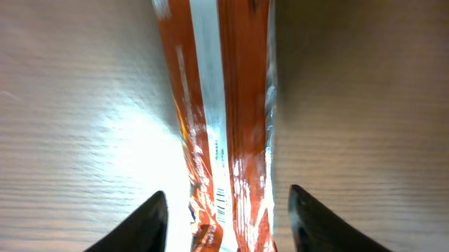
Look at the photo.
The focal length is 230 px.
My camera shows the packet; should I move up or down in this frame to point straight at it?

Up.

